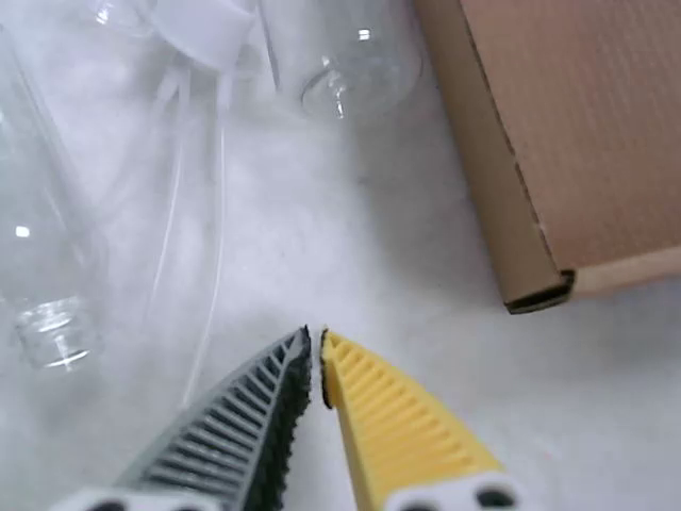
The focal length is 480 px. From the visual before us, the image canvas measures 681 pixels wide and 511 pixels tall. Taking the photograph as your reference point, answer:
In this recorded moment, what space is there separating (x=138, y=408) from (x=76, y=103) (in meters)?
0.10

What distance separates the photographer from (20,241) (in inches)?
6.28

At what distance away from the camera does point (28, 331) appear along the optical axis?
155 millimetres

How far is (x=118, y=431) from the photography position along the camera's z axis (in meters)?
0.15

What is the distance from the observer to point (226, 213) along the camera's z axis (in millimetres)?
156

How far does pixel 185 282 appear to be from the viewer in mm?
155

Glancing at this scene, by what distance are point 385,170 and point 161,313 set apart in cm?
8.6

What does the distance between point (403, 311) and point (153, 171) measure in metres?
0.09

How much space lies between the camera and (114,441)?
0.15 m

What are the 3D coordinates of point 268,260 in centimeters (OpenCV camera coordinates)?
(-2.1, 0.2, 15.6)

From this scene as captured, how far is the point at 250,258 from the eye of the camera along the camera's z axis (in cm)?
15.7

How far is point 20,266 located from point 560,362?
6.83 inches

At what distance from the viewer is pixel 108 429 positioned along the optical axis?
153 millimetres

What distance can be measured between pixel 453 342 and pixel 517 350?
0.02 metres

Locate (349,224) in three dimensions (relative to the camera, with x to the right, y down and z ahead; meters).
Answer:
(0.005, -0.009, 0.156)

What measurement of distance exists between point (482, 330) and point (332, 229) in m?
0.06

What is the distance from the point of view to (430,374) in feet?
0.49

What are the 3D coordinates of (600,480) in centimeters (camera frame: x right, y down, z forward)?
(7.9, 6.7, 14.2)
